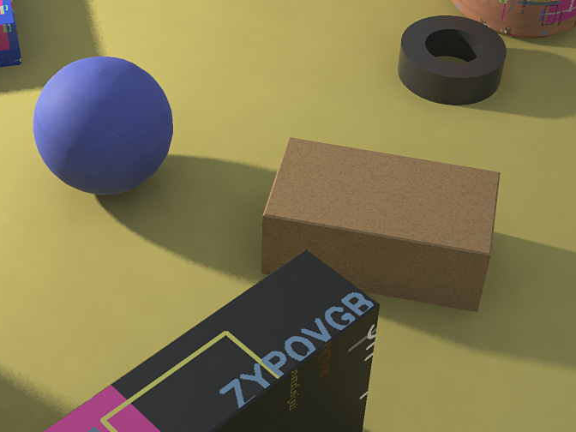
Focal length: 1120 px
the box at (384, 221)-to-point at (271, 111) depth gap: 11.3 centimetres.
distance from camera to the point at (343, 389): 40.7 centimetres.
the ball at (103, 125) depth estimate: 50.8 centimetres.
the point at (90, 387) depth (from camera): 47.1 centimetres.
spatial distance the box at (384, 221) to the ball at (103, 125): 13.5 centimetres.
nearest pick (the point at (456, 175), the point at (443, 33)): The point at (456, 175).
